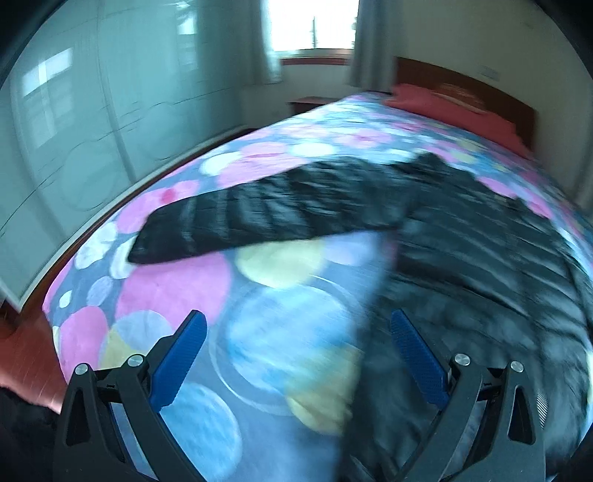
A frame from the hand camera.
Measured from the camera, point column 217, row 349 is 0.185 metres away.
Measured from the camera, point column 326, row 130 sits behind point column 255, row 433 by 0.488 metres.
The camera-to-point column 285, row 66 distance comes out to 1.609 metres.
